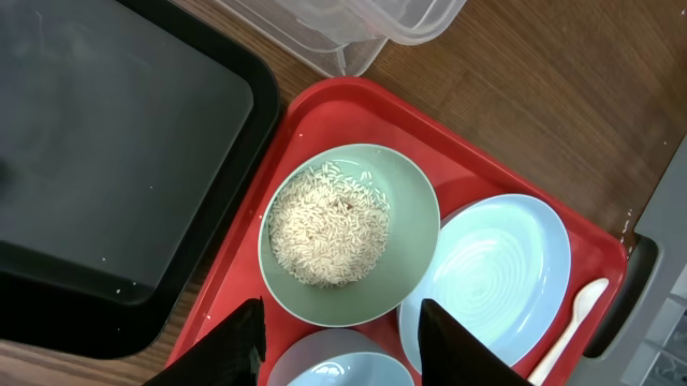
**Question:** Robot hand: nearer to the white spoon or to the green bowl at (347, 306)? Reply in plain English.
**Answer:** Pretty sure it's the green bowl.

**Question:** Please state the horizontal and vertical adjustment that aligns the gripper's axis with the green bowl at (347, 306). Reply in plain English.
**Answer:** The gripper should go 0.3 cm right and 10.5 cm down.

